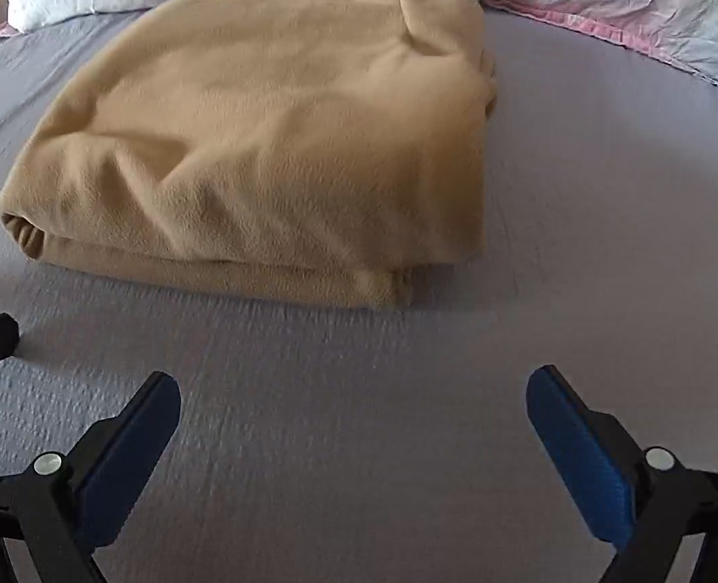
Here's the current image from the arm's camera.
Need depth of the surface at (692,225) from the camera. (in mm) I'd estimate 173 mm.
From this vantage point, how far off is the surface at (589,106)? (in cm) It's roughly 22.3 cm from the lens.
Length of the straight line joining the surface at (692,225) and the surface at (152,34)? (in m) About 0.310 m.
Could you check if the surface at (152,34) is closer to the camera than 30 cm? yes
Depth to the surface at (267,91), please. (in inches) Its depth is about 5.4 in.
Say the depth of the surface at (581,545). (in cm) 10.0 cm or so.
